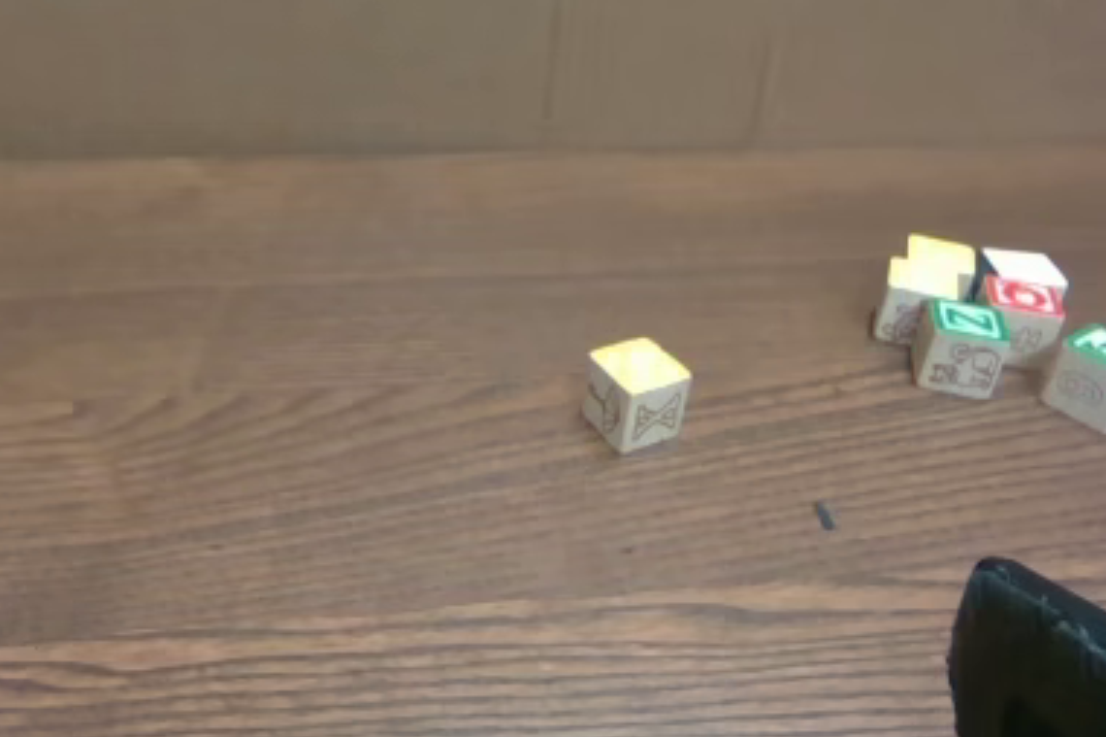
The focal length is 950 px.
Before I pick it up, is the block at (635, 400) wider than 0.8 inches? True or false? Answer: true
